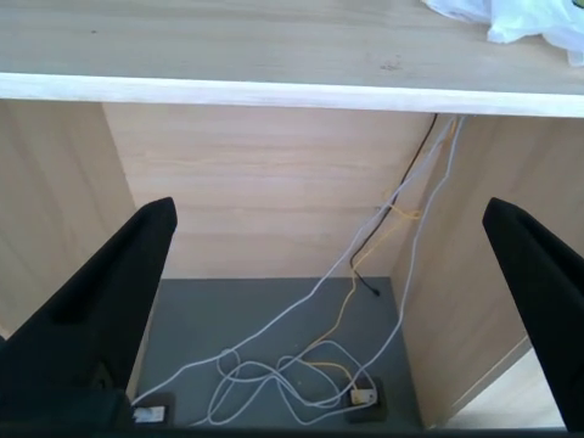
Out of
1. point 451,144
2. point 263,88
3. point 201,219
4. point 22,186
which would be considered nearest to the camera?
point 263,88

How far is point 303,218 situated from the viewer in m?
1.080

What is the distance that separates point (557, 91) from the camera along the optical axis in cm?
27.9

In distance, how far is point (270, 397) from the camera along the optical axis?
1054mm

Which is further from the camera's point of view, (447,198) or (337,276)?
(337,276)

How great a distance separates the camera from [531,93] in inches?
10.88

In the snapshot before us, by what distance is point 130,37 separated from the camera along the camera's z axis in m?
0.309

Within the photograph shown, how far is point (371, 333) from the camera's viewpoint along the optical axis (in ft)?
3.829

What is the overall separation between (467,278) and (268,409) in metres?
0.595

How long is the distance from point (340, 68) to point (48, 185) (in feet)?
1.768

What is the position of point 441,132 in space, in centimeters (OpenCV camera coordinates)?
(31.8, -18.3, 86.6)

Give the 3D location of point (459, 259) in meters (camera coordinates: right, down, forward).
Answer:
(0.351, 0.087, 0.845)

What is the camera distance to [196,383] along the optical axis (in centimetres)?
107.0

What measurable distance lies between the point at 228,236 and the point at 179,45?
0.841 metres

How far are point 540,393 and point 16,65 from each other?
0.938 meters

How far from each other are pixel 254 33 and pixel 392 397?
1.008 metres

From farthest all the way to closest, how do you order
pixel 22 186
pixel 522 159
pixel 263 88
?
pixel 522 159, pixel 22 186, pixel 263 88

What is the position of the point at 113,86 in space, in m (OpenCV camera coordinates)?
(-0.111, -0.082, 0.262)

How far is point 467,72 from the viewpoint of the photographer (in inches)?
11.61

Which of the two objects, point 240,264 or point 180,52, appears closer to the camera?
point 180,52

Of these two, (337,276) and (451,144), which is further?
(337,276)

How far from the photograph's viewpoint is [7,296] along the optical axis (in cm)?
56.3

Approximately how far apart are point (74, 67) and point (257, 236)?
0.870 meters
